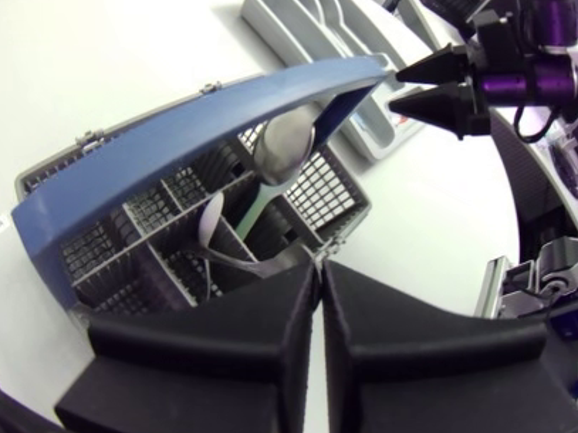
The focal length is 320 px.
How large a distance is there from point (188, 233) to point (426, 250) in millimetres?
361

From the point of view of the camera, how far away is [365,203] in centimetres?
25.5

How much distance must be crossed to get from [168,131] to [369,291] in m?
0.072

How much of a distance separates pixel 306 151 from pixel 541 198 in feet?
8.041

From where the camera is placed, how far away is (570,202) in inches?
41.96

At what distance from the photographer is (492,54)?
0.225 m

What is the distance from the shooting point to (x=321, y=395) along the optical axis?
0.293 metres

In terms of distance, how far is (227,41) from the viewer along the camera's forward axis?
42.2cm

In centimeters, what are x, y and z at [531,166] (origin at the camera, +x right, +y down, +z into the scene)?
(166.3, -30.7, 173.6)

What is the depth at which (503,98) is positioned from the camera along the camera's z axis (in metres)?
0.249

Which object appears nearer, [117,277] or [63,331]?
[117,277]

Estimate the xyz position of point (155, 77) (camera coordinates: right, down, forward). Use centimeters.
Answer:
(-16.8, -16.6, 34.5)

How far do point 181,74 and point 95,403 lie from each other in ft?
1.323

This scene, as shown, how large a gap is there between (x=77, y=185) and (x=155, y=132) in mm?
28

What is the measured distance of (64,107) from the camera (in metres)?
0.276

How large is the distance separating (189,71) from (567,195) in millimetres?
1577

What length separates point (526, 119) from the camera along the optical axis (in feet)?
3.587

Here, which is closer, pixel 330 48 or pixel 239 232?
pixel 239 232

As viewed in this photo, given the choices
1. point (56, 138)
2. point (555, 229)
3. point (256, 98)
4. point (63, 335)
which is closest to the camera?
point (256, 98)

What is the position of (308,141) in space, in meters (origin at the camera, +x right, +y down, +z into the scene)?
(0.009, -0.035, 0.148)

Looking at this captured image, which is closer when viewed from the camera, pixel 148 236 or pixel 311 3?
pixel 148 236

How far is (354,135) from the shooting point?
419 mm

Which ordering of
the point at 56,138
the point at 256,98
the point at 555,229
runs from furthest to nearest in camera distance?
1. the point at 555,229
2. the point at 56,138
3. the point at 256,98
